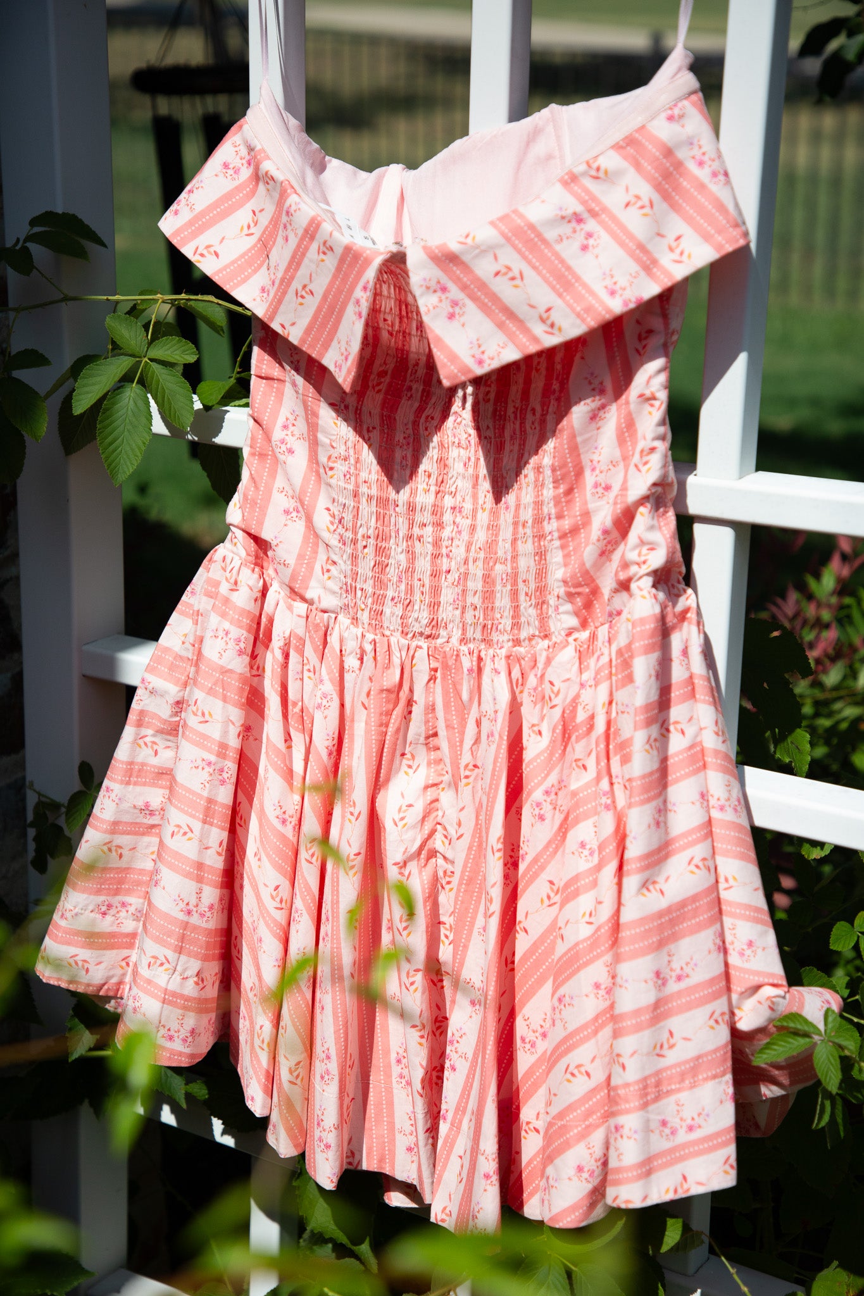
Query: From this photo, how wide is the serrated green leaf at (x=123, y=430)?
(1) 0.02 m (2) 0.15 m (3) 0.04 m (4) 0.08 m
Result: (3)
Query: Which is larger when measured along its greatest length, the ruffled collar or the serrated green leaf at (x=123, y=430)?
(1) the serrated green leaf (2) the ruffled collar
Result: (2)
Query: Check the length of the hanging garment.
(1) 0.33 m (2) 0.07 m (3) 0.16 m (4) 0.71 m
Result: (4)
